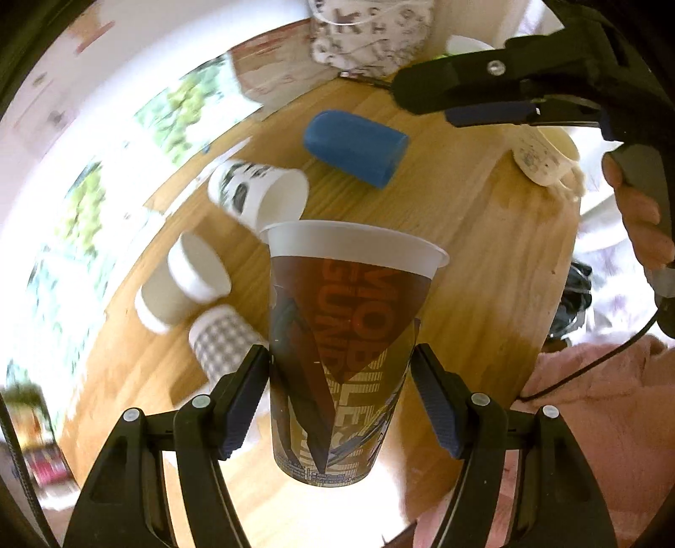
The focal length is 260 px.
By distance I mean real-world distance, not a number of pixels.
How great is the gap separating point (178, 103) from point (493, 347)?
487mm

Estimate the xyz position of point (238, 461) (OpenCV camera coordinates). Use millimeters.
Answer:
(-101, 182, 203)

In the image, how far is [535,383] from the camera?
212 mm

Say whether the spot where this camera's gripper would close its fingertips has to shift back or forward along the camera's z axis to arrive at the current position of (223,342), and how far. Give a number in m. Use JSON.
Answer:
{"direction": "forward", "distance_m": 0.048}

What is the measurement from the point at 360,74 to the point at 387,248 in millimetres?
411

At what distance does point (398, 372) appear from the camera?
0.321 ft

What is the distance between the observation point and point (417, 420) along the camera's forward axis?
0.21 m

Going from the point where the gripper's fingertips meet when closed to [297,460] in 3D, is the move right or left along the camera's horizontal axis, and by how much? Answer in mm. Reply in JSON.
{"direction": "left", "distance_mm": 18}

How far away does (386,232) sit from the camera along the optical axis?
8.2cm

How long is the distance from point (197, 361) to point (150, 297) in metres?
0.08

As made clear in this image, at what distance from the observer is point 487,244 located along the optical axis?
0.26 m

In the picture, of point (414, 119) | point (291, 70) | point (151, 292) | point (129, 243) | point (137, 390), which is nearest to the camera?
point (151, 292)

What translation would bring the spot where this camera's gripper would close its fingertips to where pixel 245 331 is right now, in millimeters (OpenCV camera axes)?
(-73, 4, 64)

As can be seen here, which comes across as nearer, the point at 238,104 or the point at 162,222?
the point at 162,222

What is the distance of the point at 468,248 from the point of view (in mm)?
258

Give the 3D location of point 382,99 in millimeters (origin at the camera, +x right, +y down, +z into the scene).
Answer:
(68, -277, 317)

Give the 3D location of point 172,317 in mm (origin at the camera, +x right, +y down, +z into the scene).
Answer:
(-150, 32, 200)

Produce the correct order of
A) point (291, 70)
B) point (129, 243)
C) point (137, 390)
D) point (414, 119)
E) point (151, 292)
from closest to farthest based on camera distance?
point (151, 292) < point (137, 390) < point (129, 243) < point (414, 119) < point (291, 70)

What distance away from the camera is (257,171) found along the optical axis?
20.7 cm

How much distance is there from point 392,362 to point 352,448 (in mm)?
42

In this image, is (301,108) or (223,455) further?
(301,108)

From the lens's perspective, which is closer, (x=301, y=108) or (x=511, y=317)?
(x=511, y=317)

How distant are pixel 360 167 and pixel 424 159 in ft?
0.35

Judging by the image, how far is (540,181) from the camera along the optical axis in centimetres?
27.0

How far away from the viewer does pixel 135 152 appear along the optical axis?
232 mm

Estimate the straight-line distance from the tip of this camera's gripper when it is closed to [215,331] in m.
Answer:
0.11

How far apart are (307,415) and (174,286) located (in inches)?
6.43
